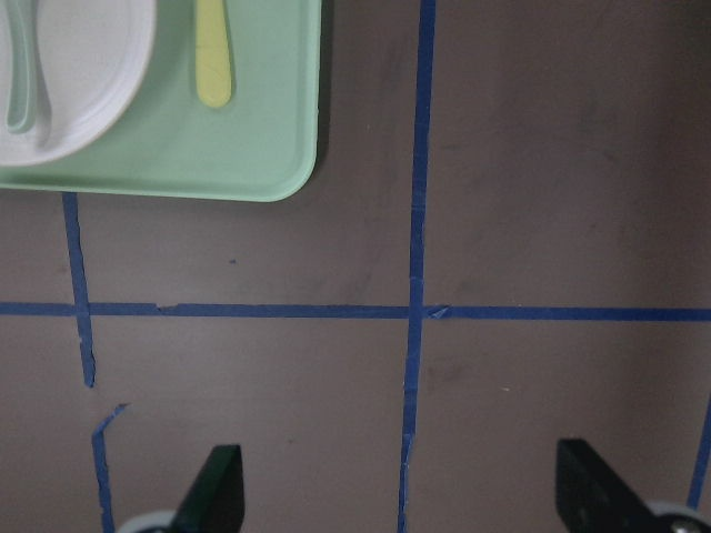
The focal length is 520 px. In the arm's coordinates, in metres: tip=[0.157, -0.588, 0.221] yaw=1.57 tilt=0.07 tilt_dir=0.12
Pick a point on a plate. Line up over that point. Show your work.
Plate: pixel (78, 66)
Spot straight below the gripper: (373, 295)
Offset right in the picture ~ -0.188 m
Offset up in the picture ~ 0.160 m
Picture right, in the arm's axes = (cos(yaw), sin(yaw)) = (cos(1.57), sin(1.57)) = (0.001, 1.000)
Picture up, in the arm's axes = (-sin(yaw), cos(yaw)) = (-1.000, 0.001)
Move = offset right * picture right + offset up * picture up = -0.188 * (0.001, 1.000) + 0.160 * (-1.000, 0.001) = (-0.160, -0.188) m
Target = tip + move = (0.157, -0.588) + (-0.160, -0.188) = (-0.003, -0.776) m
Distance to move = sqrt((-0.160)**2 + (-0.188)**2) = 0.247 m
Lined up to begin with (within 0.02 m)? 0.247 >= 0.02, so no
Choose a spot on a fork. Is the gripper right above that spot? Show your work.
Fork: pixel (210, 57)
Spot straight below the gripper: (373, 295)
Offset right in the picture ~ -0.103 m
Offset up in the picture ~ 0.164 m
Picture right, in the arm's axes = (cos(yaw), sin(yaw)) = (cos(1.57), sin(1.57)) = (0.001, 1.000)
Picture up, in the arm's axes = (-sin(yaw), cos(yaw)) = (-1.000, 0.001)
Move = offset right * picture right + offset up * picture up = -0.103 * (0.001, 1.000) + 0.164 * (-1.000, 0.001) = (-0.164, -0.103) m
Target = tip + move = (0.157, -0.588) + (-0.164, -0.103) = (-0.007, -0.691) m
Distance to move = sqrt((-0.164)**2 + (-0.103)**2) = 0.194 m
Lined up (within 0.02 m)? 0.194 >= 0.02, so no
